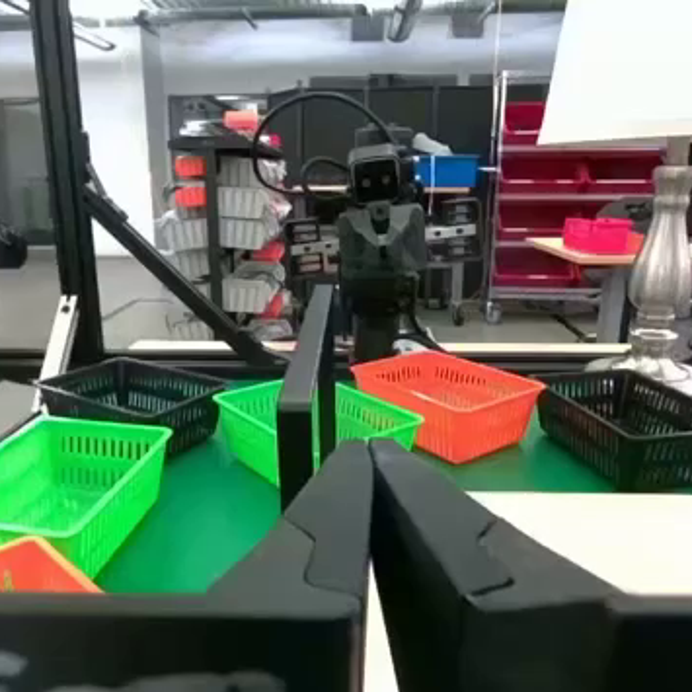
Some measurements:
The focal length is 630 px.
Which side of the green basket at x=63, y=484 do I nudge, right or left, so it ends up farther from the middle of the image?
Right.
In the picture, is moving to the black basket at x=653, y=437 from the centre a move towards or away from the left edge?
Away from.
